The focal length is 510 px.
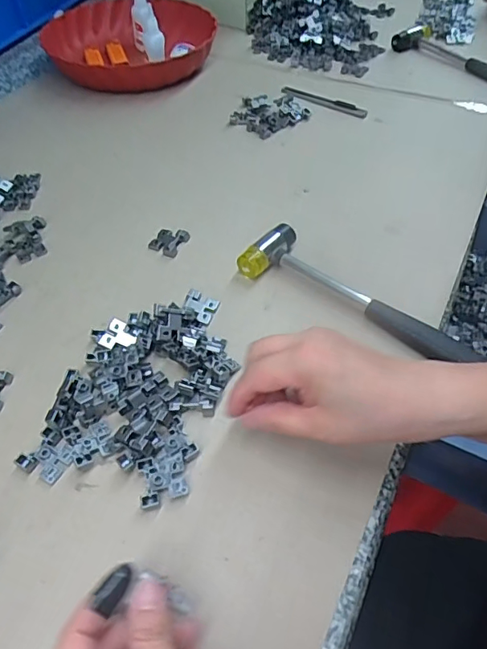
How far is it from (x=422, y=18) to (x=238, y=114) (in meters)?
0.403

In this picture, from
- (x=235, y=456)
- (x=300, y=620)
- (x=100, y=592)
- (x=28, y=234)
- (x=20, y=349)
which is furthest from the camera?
(x=28, y=234)

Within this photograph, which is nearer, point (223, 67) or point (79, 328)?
point (79, 328)

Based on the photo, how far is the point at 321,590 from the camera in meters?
0.294

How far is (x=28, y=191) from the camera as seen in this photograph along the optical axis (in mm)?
554

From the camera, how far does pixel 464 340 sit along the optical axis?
0.651 m

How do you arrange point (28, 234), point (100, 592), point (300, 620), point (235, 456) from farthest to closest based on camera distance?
point (28, 234) > point (235, 456) > point (300, 620) > point (100, 592)

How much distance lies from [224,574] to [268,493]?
0.056 meters

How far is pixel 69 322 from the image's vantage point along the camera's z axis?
0.436 m

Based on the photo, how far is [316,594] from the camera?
0.293 meters

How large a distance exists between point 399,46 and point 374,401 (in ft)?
2.275

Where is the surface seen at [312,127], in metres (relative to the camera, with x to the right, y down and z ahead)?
(0.086, -0.247, 0.634)

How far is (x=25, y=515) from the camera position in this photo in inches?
12.85

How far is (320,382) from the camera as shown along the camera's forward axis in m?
0.286

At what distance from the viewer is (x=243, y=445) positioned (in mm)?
353

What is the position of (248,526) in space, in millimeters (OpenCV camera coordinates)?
(3, 127, 319)

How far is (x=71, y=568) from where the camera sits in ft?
1.008

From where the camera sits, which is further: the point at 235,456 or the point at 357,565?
the point at 235,456

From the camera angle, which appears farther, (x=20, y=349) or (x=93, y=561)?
(x=20, y=349)

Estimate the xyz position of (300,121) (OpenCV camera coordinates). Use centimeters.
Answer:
(7.2, -25.6, 63.9)

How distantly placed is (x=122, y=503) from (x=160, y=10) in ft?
2.665

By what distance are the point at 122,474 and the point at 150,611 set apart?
109 millimetres

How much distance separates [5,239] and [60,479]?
26.7 centimetres
